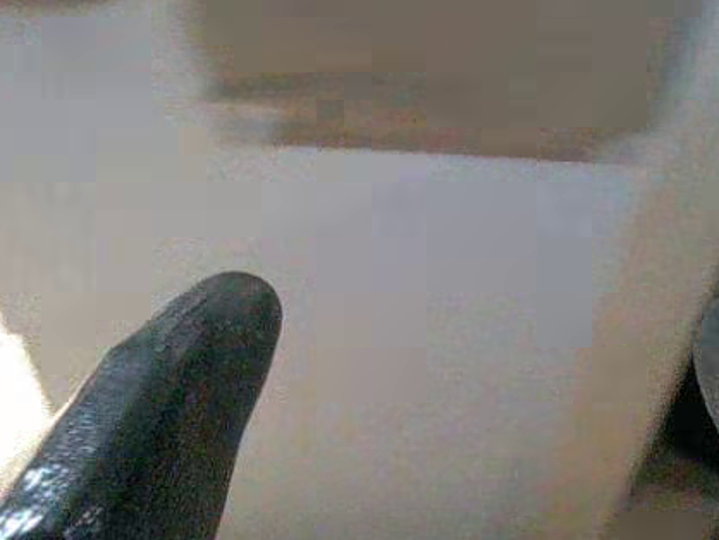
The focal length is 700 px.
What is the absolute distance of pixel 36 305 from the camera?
2.068 ft

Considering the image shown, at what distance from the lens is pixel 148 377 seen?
0.243ft

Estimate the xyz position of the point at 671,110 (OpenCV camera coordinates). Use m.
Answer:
(0.223, -0.114, 0.472)

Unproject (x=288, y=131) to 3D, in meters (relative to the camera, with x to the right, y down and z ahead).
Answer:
(-0.050, -0.099, 0.499)

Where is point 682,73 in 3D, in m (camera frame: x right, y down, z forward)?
(0.222, -0.136, 0.453)

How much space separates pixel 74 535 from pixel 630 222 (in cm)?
54.0

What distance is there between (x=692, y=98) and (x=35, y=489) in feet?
1.646

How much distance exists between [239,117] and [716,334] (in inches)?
17.21

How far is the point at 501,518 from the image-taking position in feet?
2.828

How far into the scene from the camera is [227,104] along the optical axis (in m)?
0.486

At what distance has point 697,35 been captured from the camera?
43.5 cm

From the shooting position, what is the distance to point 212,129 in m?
0.501

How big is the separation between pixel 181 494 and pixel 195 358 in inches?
0.56

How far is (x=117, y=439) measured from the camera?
0.067 m

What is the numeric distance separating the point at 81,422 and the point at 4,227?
22.31 inches

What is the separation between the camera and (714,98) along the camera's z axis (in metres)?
0.466

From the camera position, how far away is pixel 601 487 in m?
0.812
